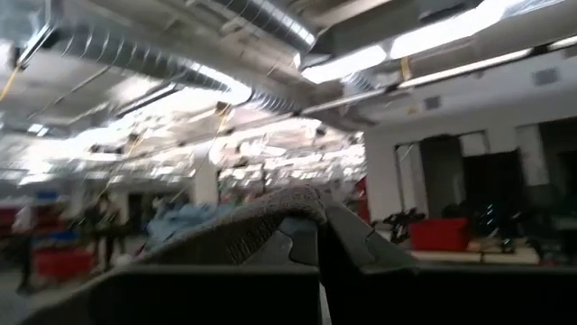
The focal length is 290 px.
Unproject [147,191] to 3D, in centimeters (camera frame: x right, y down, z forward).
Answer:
(-269.2, 60.4, 558.9)

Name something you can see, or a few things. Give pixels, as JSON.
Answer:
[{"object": "towel", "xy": [239, 226]}]

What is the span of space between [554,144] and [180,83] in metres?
5.798

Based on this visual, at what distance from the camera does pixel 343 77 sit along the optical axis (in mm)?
3527

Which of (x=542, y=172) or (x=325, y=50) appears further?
(x=542, y=172)

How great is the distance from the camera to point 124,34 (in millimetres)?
2639

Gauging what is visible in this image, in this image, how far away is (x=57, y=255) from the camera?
10.931 feet

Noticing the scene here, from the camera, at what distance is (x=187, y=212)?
1.824 metres

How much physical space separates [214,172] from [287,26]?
3.838 meters

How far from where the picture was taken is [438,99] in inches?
222.86

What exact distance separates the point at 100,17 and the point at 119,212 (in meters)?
4.004

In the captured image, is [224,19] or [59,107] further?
[59,107]

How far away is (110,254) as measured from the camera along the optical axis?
5.295 m

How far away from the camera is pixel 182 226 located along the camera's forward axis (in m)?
1.732

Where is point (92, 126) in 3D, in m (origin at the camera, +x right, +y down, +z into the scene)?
(-3.417, -0.588, 5.069)

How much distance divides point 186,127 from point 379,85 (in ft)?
12.116

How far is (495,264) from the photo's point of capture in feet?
6.879
